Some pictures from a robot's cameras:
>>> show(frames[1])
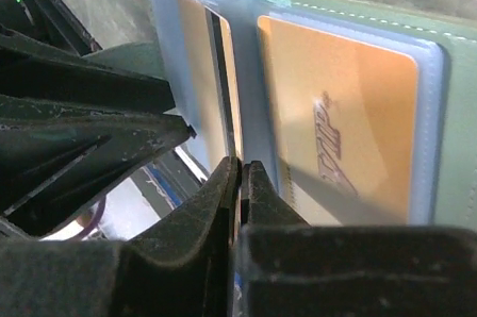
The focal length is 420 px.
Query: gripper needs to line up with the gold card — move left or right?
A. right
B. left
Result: A. right
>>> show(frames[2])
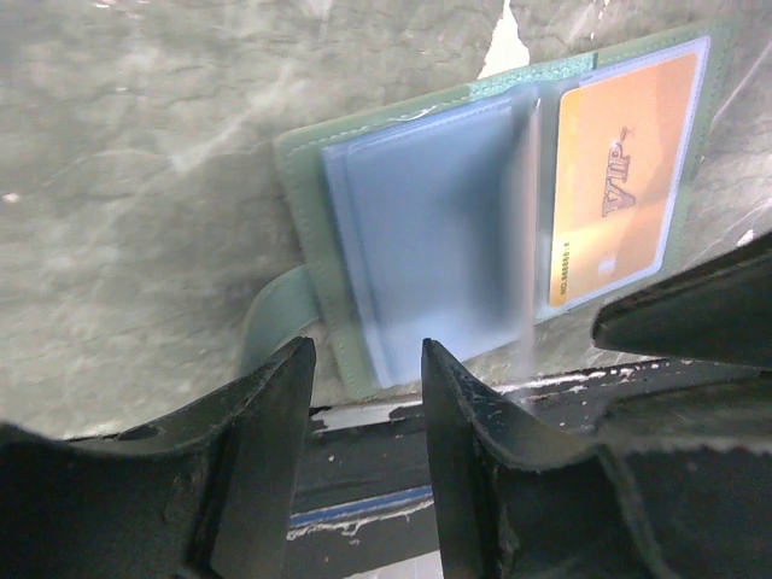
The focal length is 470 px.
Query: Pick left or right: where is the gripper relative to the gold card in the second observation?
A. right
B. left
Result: B. left
